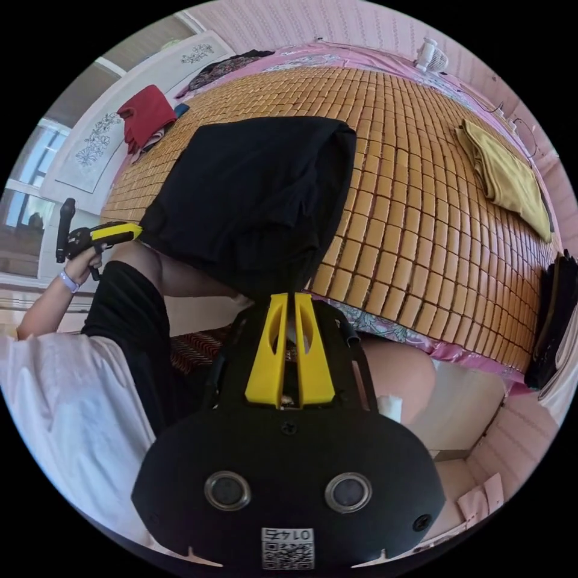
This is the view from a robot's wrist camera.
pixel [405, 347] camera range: 201 millimetres
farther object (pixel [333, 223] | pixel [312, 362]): pixel [333, 223]
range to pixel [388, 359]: 192 millimetres
